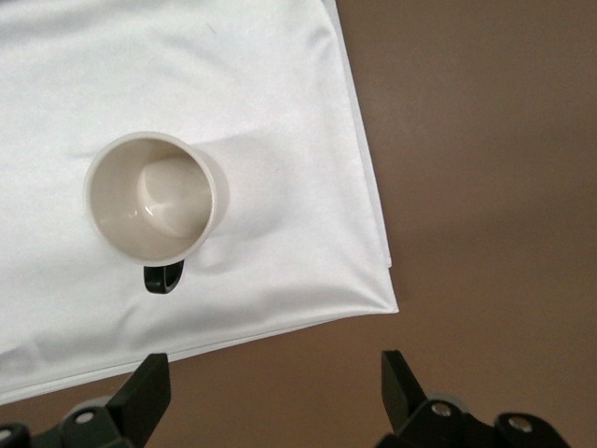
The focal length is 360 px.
Measured in the wrist cam image, the white cloth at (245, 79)'s vertical distance from the end effector's aim line is 17.1 centimetres up.
To grasp the white cloth, the jaws have to slide left.
From the current fingertip position, the mug is reached by moving 12.7 centimetres to the left, 7.6 centimetres up and 18.1 centimetres forward.
Looking through the camera, the white cloth is about 32.2 centimetres away.
